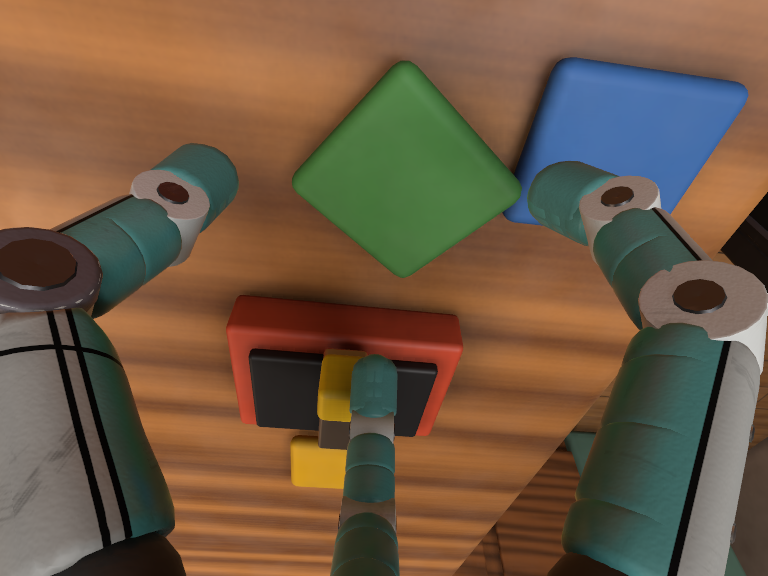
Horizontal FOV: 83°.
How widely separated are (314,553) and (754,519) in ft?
7.096

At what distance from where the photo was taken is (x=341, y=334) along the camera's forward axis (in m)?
0.181

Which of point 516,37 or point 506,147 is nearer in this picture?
point 516,37

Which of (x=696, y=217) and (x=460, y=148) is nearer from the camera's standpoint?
(x=460, y=148)

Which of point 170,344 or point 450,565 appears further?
point 450,565

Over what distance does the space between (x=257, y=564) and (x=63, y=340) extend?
49.7 cm

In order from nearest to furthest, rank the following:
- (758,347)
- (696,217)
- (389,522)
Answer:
(758,347) < (389,522) < (696,217)

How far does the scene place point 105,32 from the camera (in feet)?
0.404

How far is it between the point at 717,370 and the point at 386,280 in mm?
139

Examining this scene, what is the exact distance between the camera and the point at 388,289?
19.0 cm

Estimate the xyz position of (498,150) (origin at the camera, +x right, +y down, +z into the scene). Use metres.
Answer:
(0.039, -0.046, 0.147)

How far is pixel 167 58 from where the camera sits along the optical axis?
0.419 feet

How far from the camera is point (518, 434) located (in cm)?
27.4

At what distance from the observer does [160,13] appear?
0.120m

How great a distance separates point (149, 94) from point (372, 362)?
0.109 meters

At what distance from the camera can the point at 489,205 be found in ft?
0.459

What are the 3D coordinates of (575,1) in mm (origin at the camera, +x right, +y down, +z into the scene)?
(52, -78, 118)

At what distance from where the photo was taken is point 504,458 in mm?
296

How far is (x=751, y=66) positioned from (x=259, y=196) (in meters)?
0.161

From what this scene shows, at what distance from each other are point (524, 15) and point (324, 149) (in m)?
0.068

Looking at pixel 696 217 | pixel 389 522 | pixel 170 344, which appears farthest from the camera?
pixel 170 344

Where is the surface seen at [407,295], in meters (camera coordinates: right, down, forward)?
(0.010, 0.003, 0.193)

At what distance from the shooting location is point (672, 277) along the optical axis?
0.065m
